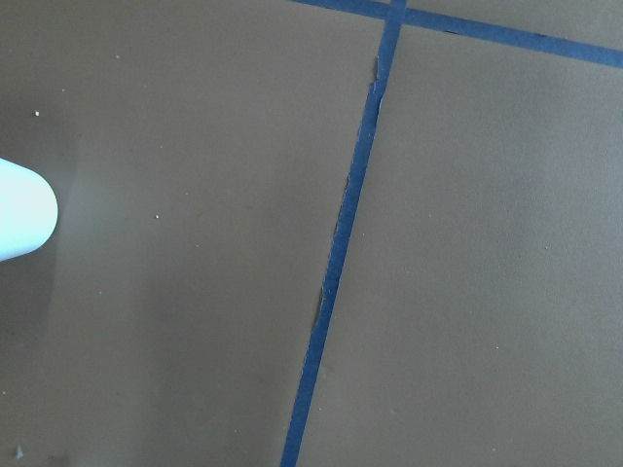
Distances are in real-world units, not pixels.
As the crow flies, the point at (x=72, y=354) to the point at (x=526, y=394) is 12 inches.
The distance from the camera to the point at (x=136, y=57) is 11 inches.
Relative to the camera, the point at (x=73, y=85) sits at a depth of 12 inches.
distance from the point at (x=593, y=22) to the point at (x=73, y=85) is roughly 13 inches
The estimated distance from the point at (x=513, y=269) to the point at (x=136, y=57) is 11 inches.
